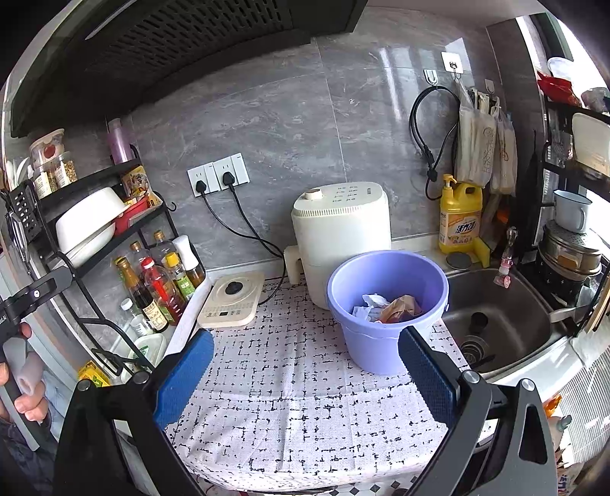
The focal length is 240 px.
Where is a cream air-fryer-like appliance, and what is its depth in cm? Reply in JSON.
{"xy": [343, 237], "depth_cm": 43.1}
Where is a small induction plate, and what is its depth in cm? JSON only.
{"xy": [232, 298], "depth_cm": 63.6}
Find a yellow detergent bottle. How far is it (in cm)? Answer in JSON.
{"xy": [459, 218], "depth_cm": 55.1}
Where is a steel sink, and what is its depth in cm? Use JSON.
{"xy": [496, 324], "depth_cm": 51.1}
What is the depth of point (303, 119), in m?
0.52
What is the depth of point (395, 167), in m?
0.57
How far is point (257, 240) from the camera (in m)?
0.70
